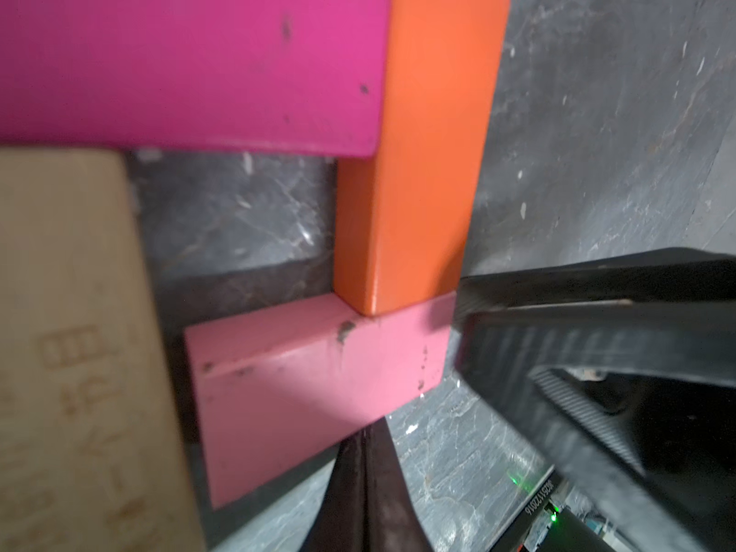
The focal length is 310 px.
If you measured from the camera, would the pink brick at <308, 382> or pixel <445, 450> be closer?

the pink brick at <308, 382>

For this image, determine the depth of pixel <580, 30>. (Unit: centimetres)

9.7 centimetres

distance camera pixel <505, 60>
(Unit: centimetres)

8.0 centimetres

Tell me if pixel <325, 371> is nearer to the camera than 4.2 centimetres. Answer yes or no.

no

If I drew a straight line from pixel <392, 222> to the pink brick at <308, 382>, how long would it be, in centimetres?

3.2 centimetres

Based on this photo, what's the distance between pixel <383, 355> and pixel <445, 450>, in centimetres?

9.5 centimetres

